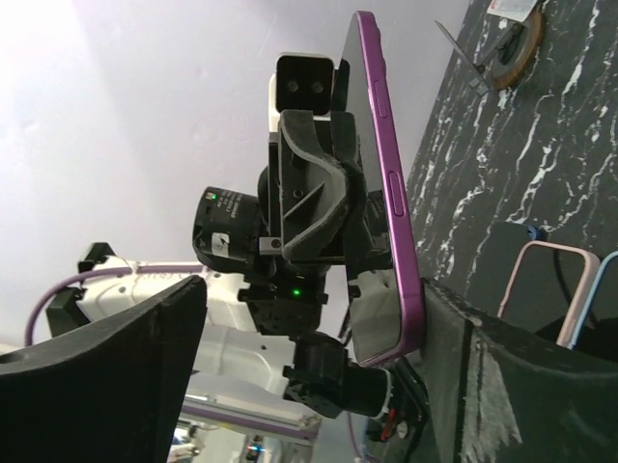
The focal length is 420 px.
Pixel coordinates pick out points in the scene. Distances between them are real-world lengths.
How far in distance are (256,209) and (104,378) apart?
26.5 cm

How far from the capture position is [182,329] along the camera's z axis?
4.98 inches

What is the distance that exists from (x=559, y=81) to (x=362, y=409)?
1.399 ft

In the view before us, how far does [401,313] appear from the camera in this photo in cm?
12.8

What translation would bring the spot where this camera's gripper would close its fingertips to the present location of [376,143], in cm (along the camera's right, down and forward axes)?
(2.5, -5.1, 0.2)

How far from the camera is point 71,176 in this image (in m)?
0.770

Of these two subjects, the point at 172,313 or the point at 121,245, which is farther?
the point at 121,245

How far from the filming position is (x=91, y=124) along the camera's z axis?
76.0 centimetres

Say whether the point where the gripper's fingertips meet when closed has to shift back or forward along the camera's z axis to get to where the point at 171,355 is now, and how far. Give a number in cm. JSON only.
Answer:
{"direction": "back", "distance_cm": 3.2}

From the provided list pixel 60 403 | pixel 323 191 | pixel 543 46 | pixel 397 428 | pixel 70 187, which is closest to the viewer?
pixel 60 403

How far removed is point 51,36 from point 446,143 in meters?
0.685

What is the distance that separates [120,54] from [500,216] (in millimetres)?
685

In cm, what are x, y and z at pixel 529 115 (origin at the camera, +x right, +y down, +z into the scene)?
(23.4, -12.3, 43.1)

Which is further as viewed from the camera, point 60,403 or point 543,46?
point 543,46

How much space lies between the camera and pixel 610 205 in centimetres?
28.9

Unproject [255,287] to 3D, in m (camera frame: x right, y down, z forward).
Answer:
(-0.048, 0.051, 0.384)

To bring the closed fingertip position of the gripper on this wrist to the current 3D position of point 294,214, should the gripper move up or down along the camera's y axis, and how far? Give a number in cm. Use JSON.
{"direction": "up", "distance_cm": 2.9}

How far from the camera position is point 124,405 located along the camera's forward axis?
9.1 cm

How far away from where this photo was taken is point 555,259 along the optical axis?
0.309m

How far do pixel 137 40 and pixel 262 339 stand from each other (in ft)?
1.896

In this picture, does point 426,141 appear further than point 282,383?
Yes

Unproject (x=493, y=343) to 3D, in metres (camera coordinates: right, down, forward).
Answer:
(0.037, 0.023, 0.082)

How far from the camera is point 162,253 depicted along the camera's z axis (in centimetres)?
80.5

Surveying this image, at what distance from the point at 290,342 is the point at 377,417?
15.4 cm

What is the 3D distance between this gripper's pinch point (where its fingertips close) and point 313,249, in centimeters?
8.6

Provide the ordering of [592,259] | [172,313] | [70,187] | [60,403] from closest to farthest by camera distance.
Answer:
[60,403], [172,313], [592,259], [70,187]

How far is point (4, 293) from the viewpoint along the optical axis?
0.789 metres
